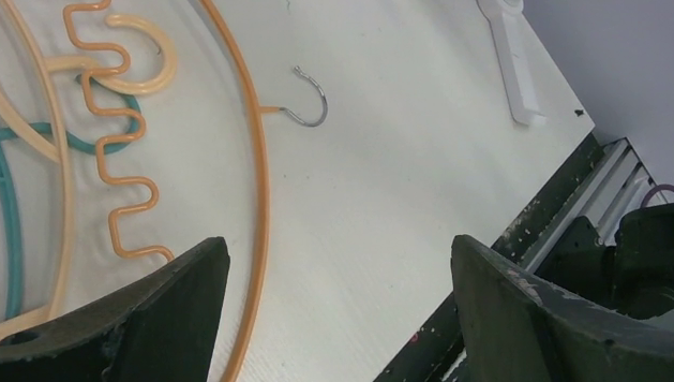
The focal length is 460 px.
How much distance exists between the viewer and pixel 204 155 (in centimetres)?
35.0

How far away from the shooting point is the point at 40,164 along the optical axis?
0.294m

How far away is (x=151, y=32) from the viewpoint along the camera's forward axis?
35.2 centimetres

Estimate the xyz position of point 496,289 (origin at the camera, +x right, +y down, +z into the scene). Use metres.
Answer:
(0.036, 0.022, 0.102)

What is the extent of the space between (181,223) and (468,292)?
0.815ft

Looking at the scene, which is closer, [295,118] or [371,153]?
[295,118]

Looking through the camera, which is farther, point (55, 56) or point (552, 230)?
point (552, 230)

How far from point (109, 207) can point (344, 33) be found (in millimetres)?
277

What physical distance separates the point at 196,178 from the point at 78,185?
3.00 inches

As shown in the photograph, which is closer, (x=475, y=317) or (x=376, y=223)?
(x=475, y=317)

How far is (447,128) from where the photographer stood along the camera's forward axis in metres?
0.495

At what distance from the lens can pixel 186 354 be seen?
0.355ft

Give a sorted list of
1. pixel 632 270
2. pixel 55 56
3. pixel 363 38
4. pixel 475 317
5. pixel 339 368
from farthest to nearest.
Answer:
pixel 363 38 → pixel 632 270 → pixel 339 368 → pixel 55 56 → pixel 475 317

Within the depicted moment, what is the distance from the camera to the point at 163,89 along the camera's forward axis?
0.350m

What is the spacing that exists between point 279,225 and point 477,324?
259mm

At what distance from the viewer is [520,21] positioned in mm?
630

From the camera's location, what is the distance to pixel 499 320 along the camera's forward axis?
0.101m

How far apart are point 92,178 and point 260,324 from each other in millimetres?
151

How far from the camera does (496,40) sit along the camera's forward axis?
23.14 inches

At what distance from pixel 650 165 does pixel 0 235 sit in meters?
0.785

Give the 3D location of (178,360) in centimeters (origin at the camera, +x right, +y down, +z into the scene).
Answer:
(-3.5, 3.7, 10.3)

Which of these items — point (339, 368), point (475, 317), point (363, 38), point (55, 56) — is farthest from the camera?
point (363, 38)

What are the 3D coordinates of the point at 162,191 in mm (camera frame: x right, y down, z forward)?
(-122, 0, 327)
